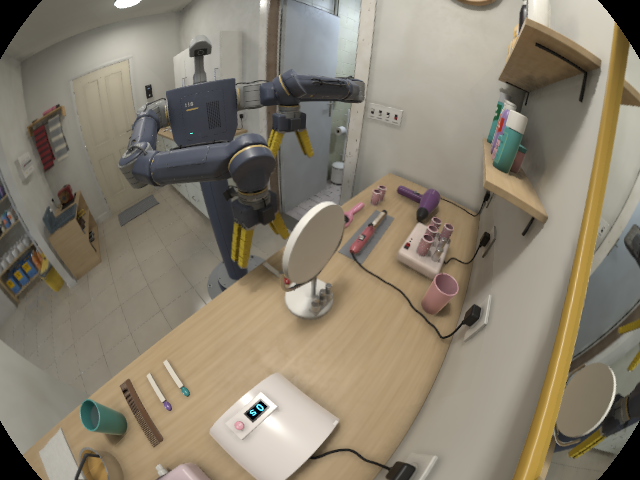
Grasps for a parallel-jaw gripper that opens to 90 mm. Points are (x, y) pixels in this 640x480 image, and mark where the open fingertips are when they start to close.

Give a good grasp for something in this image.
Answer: [[106, 401], [108, 437]]

